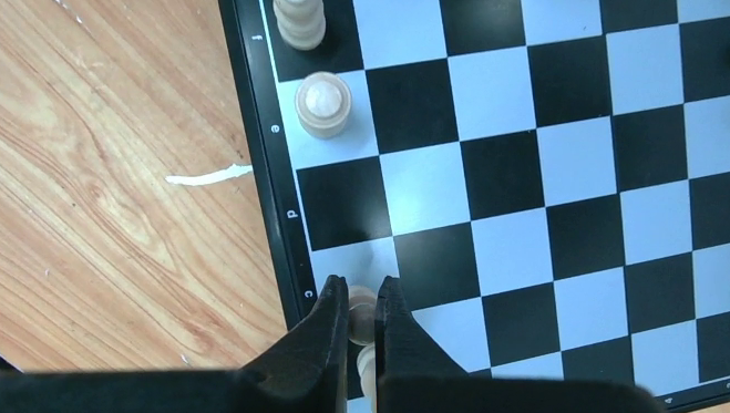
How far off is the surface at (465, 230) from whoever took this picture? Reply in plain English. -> Roughly 188 mm.
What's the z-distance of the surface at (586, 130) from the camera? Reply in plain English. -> The camera is 188 mm from the surface at (586, 130).
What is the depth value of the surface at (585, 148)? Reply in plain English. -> About 189 mm from the camera.
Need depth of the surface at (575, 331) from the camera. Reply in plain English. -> It's roughly 197 mm from the lens.
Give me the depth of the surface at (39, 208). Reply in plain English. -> It's 189 mm away.
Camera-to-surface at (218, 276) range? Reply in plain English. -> Its depth is about 197 mm.
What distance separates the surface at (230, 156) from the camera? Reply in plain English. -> I'd say 193 mm.
